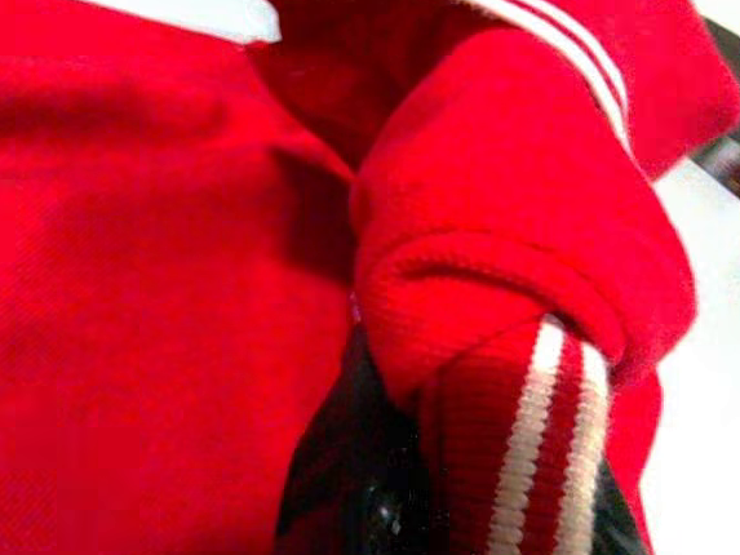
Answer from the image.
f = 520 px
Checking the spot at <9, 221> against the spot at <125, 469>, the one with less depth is the spot at <125, 469>.
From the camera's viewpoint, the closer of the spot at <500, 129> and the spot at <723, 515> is the spot at <500, 129>.
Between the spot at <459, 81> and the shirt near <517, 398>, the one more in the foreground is the shirt near <517, 398>.
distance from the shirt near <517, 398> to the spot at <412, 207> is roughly 24 millimetres
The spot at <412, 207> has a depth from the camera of 60 millimetres.
